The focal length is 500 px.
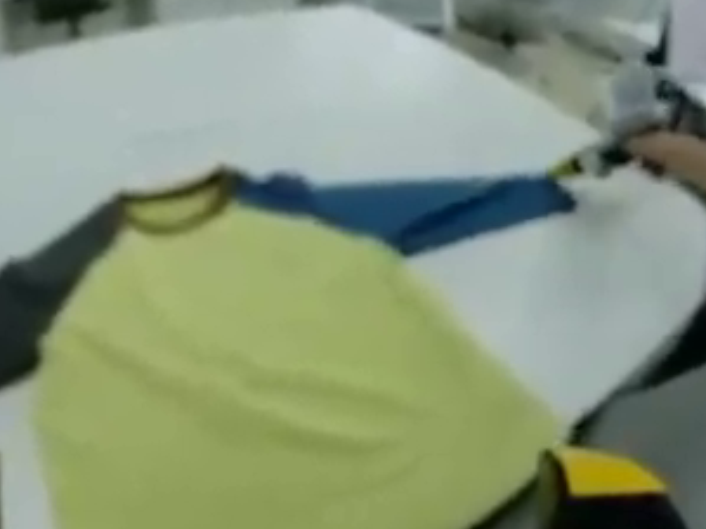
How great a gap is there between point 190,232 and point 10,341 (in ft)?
0.70

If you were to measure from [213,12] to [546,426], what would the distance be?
2535 millimetres

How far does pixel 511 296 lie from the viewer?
1.598 ft

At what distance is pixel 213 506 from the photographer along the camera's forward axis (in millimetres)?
292

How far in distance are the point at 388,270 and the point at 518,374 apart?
0.16m

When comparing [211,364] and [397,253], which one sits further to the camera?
[397,253]

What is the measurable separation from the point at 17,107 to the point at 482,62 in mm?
3061

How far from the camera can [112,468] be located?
0.30 meters

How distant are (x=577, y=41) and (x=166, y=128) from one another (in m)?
4.74

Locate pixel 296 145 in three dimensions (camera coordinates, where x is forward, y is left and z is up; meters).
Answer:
(0.662, 0.074, 0.161)

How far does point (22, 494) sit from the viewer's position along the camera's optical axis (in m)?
0.27

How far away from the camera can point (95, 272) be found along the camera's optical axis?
0.43 m

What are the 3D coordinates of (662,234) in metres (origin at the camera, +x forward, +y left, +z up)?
(0.612, -0.440, 0.036)

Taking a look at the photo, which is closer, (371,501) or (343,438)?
(371,501)

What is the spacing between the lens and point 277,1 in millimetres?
2434

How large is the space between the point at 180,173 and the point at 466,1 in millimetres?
3330

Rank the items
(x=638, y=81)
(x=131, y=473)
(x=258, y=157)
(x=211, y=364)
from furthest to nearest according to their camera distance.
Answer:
(x=258, y=157) > (x=638, y=81) > (x=211, y=364) > (x=131, y=473)

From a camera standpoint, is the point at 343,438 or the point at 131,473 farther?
the point at 343,438

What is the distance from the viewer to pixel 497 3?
315.6cm

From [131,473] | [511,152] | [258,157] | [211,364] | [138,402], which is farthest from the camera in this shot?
[511,152]

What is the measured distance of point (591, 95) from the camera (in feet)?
10.03

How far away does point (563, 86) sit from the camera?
3096 mm

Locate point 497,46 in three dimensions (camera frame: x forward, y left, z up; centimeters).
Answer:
(347.1, -114.9, 162.0)
